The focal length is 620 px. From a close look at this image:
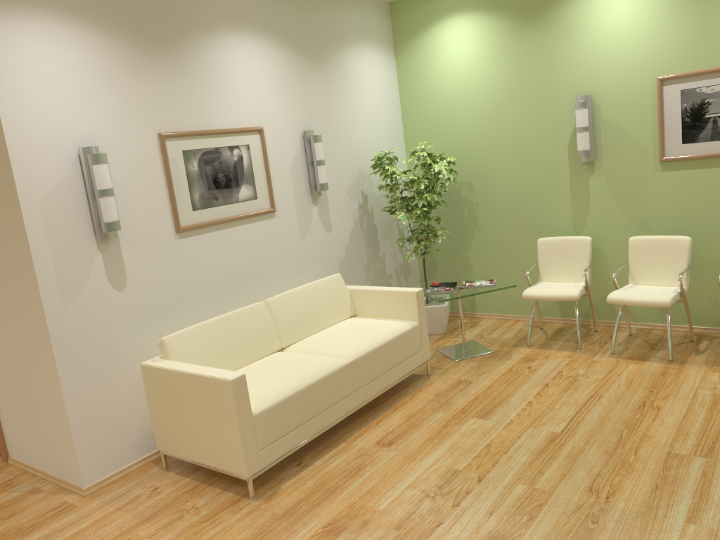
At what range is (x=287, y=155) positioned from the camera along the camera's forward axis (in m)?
5.28

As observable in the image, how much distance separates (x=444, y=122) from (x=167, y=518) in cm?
452

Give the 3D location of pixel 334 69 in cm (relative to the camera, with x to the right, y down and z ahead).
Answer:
(-24, -186, 576)

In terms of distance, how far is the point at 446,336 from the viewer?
20.2ft

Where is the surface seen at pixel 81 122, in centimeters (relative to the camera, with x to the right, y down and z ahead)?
(-171, -91, 384)

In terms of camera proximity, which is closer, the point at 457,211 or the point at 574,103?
the point at 574,103

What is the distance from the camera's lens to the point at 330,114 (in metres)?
5.72

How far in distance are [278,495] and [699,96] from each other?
4.40m

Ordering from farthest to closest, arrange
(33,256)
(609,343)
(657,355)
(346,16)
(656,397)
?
(346,16) > (609,343) > (657,355) > (656,397) > (33,256)

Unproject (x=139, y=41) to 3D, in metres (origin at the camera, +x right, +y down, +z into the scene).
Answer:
(-1.47, -1.52, 4.15)

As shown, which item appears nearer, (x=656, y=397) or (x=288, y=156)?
(x=656, y=397)

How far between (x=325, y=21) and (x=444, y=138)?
167cm

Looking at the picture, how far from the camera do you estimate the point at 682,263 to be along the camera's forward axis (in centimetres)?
509

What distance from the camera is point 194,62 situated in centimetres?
451

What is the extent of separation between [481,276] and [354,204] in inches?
54.9

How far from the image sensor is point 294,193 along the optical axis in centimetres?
536

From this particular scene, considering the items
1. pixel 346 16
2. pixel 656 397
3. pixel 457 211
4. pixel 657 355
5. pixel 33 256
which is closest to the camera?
pixel 33 256

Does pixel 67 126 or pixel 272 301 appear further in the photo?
pixel 272 301

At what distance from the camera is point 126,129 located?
4.09 metres

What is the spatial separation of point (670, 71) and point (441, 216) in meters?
2.52

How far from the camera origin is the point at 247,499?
3.61m

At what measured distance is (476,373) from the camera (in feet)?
16.7

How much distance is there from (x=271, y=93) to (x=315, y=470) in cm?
301
